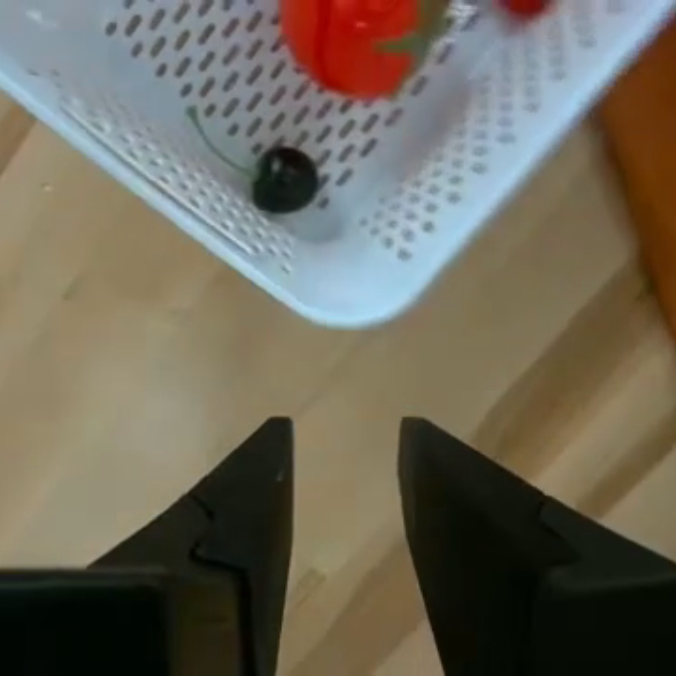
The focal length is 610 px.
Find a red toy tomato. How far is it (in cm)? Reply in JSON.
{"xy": [361, 40], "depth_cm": 18.0}
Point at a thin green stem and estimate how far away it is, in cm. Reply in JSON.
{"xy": [194, 119], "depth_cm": 22.3}
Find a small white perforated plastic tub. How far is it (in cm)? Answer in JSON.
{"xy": [106, 64], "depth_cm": 21.6}
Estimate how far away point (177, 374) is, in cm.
26.3
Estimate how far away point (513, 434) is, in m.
0.280
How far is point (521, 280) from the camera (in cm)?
25.6
